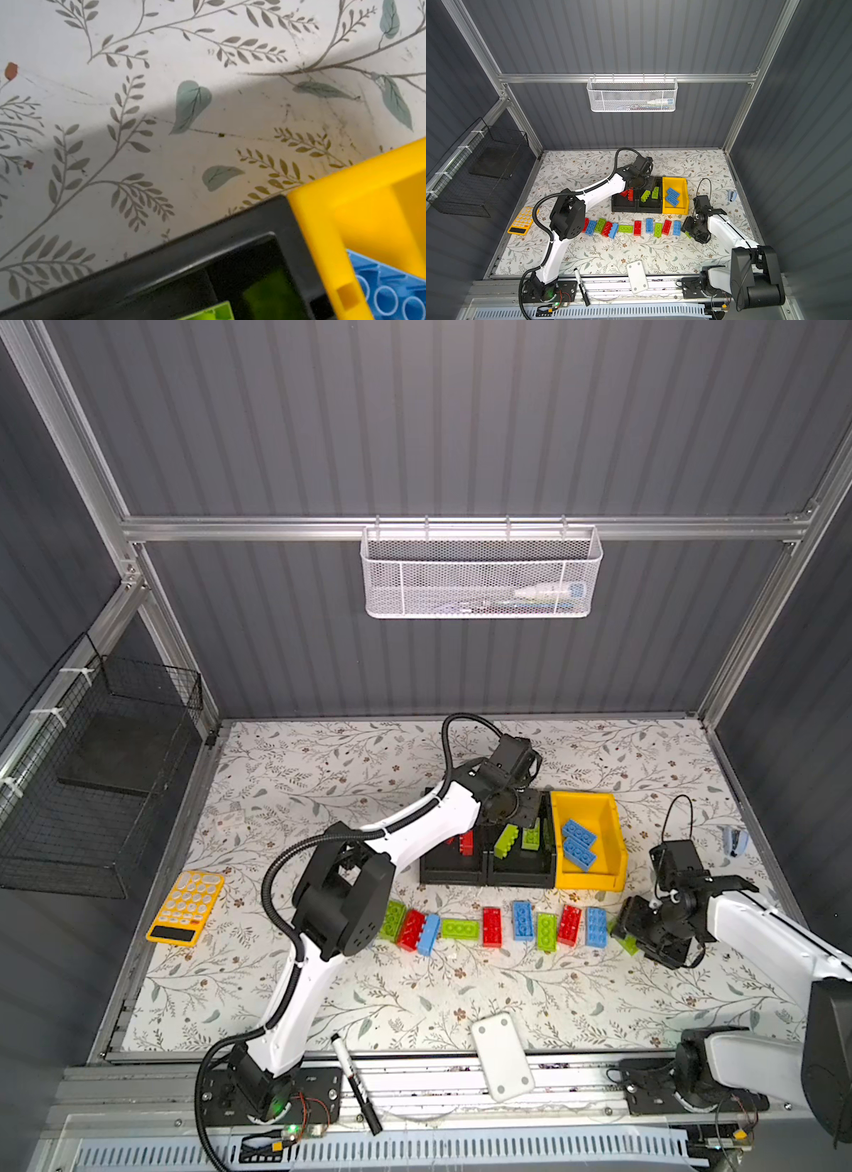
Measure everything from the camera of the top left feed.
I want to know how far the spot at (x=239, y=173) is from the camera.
Estimated at 8.1 in.

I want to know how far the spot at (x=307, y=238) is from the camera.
Estimated at 4.7 in.

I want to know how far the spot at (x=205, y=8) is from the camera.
Estimated at 9.1 in.

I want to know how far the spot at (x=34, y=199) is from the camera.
Estimated at 6.8 in.

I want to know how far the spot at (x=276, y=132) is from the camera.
Estimated at 8.7 in.

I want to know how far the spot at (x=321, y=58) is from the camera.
Estimated at 9.7 in.

